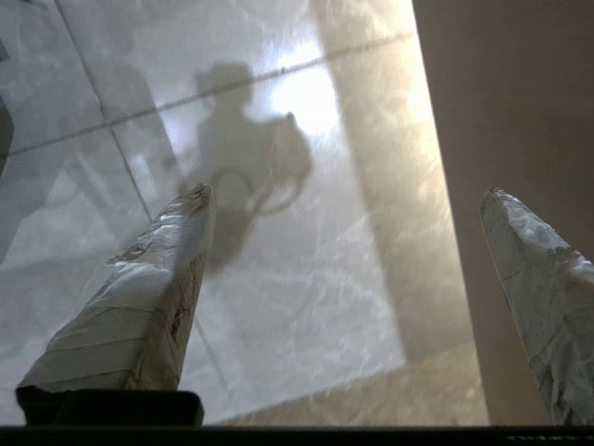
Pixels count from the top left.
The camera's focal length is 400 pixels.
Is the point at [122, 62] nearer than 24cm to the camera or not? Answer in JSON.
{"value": false}

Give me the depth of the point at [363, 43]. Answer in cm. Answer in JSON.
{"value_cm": 59.2}

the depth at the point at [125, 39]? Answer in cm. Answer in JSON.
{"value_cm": 57.5}

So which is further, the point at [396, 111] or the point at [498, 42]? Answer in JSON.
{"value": "point at [396, 111]"}

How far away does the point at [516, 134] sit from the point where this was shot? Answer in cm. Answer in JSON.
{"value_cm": 26.8}

